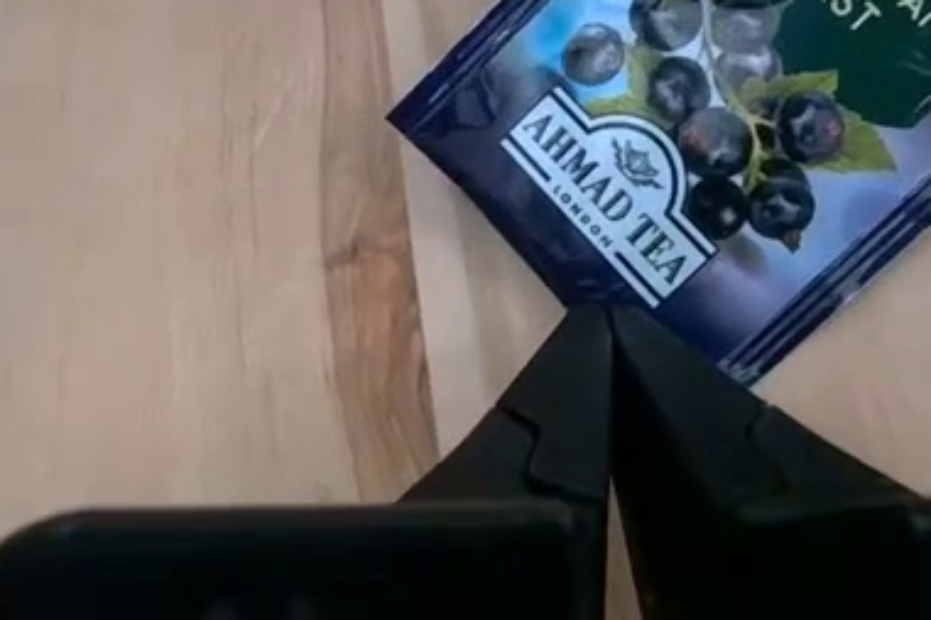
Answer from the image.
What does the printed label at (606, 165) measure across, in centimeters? 1.8 centimeters
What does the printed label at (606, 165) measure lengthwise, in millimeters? 34 millimeters
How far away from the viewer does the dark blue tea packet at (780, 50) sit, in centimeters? 11.3 centimeters
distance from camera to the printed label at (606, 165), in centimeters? 11.5 centimeters
